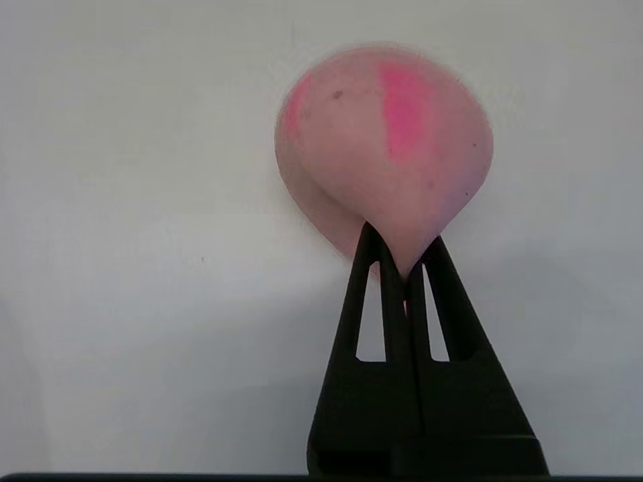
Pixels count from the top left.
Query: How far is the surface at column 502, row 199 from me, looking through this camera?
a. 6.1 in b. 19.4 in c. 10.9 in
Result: a
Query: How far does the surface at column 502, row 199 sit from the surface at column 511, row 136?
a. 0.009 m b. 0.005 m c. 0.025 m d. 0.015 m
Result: c
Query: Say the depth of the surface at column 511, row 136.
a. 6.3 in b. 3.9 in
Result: a
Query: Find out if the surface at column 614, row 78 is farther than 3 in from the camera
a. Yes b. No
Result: a
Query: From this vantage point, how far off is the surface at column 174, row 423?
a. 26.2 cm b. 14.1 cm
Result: b
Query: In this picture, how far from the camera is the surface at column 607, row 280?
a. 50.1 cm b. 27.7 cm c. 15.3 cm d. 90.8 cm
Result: c
